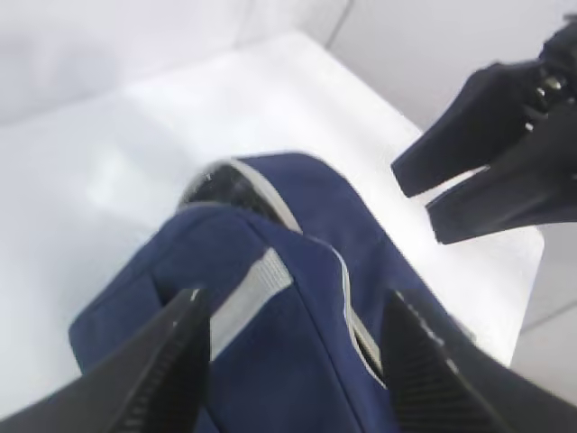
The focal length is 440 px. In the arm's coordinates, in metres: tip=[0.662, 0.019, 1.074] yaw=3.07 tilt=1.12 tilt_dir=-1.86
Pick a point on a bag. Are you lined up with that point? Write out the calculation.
Bag: pixel (297, 362)
Going straight down, the gripper lands: below the image
Offset right in the image ~ 0.038 m
Offset up in the image ~ 0.025 m
Image right, in the arm's axes = (cos(yaw), sin(yaw)) = (cos(3.07), sin(3.07)) = (-0.997, 0.072)
Image up, in the arm's axes = (-sin(yaw), cos(yaw)) = (-0.072, -0.997)
Move = offset right * image right + offset up * image up = 0.038 * (-0.997, 0.072) + 0.025 * (-0.072, -0.997) = (-0.040, -0.022) m
New position = tip + move = (0.662, 0.019) + (-0.040, -0.022) = (0.622, -0.003) m
Distance to move = sqrt((-0.040)**2 + (-0.022)**2) = 0.046 m
Lined up (within 0.02 m)? 0.046 >= 0.02, so no
